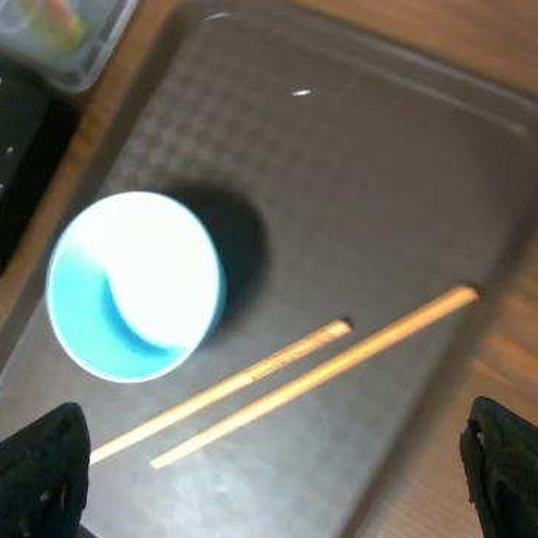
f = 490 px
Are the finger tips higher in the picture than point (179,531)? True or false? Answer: true
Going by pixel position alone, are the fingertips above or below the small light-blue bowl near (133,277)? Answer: below
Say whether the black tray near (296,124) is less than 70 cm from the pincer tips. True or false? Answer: true
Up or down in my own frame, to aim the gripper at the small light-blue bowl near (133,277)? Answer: down
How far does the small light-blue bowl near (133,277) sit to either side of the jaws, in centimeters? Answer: left by 9.9 cm
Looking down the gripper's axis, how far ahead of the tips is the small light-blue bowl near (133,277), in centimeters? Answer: 24.7 cm
